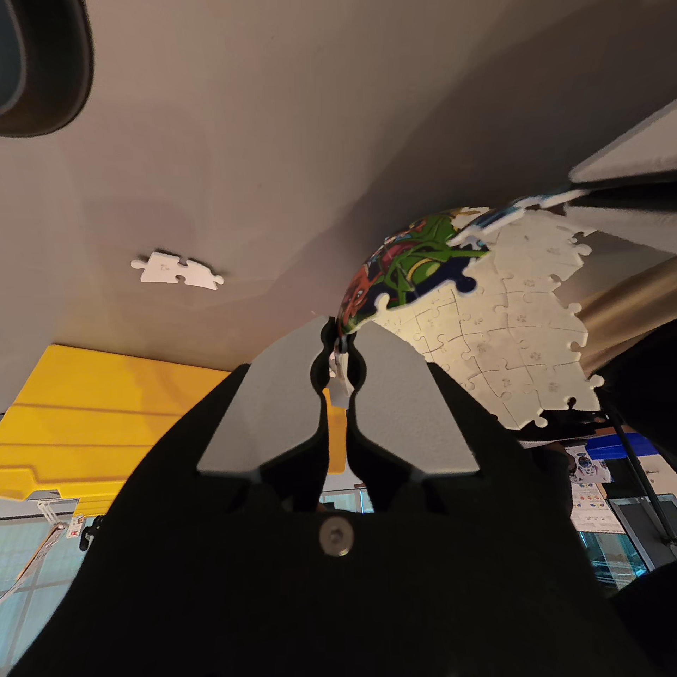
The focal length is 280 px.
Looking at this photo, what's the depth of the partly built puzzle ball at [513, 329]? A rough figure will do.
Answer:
approximately 7 inches
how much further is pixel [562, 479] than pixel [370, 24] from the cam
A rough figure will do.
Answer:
approximately 47 inches
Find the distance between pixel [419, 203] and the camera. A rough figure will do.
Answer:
approximately 5 inches
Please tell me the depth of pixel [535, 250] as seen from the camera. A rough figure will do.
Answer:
approximately 6 inches
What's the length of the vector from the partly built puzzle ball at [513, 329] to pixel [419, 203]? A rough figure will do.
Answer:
approximately 4 inches
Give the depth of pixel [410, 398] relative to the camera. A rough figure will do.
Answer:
approximately 3 inches
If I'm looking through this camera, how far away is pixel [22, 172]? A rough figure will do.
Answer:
approximately 4 inches
